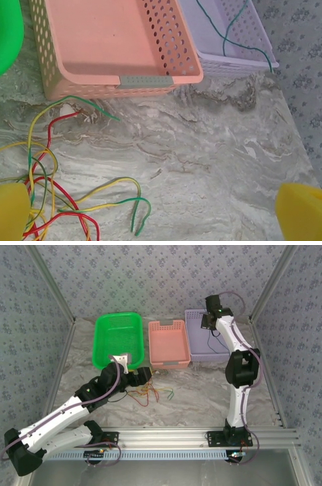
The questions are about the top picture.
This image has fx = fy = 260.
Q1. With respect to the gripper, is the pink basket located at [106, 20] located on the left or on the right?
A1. left

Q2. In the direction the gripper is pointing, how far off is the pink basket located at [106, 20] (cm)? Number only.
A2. 36

